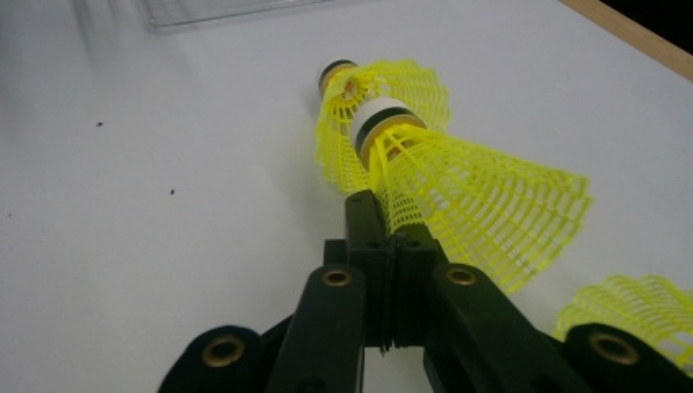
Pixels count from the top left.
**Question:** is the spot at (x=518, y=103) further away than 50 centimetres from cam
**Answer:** No.

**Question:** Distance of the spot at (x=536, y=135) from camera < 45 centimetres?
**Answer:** Yes.

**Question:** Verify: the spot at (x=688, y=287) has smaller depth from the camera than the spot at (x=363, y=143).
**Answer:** No.

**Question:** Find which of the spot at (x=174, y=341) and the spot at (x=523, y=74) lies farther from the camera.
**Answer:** The spot at (x=523, y=74).

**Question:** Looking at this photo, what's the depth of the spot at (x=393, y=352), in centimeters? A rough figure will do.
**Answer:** About 13 centimetres.

